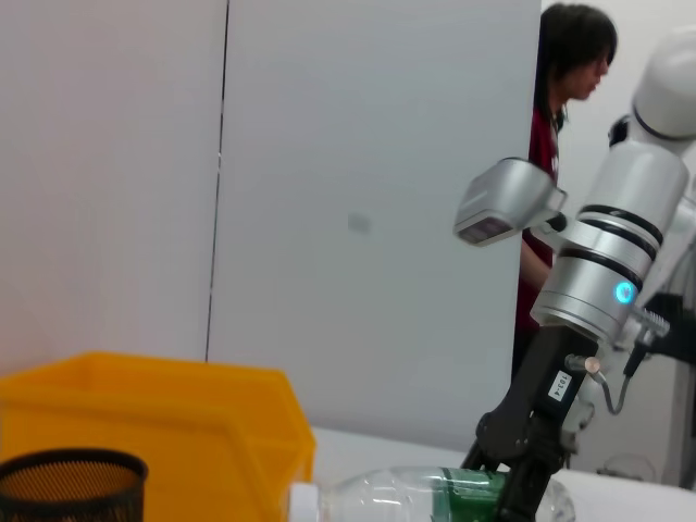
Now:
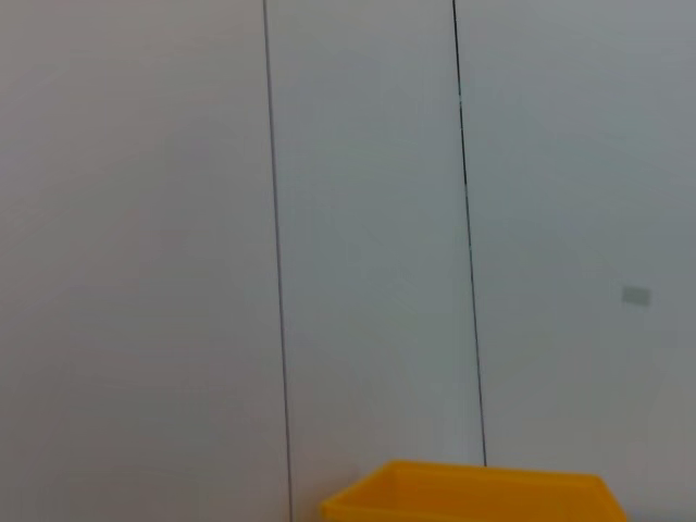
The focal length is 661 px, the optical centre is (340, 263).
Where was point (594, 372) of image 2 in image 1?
[314, 289]
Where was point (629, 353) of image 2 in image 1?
[346, 275]
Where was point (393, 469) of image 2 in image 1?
[89, 357]
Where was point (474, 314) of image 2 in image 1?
[215, 225]
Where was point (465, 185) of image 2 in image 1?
[223, 93]
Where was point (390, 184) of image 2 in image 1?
[132, 69]
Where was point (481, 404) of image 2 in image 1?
[209, 311]
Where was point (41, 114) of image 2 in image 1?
out of view
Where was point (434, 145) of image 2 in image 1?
[192, 42]
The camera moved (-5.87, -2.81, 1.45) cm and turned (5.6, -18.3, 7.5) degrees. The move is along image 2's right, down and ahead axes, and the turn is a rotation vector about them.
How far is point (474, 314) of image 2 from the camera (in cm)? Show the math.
In image 1: (215, 225)
Lens distortion: small
Corrected for the turn = (215, 225) rotated by (-5.6, 18.3, -7.5) degrees = (428, 293)
Parallax in x = 428 − 474 = -46 px
Pixels from centre = 428 − 340 = 88 px
Depth = (focal length × move right − pixels from centre × move ahead) / parallax = (661 × (-5.87) − 88 × 1.45) / (-46) = (-3880.07 − 127.6) / (-46) = -4007.67 / (-46) = 87.1 cm
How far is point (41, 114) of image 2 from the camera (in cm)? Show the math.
In image 1: out of view, so can't triangulate
Depth by eye ≈ 38.2 cm
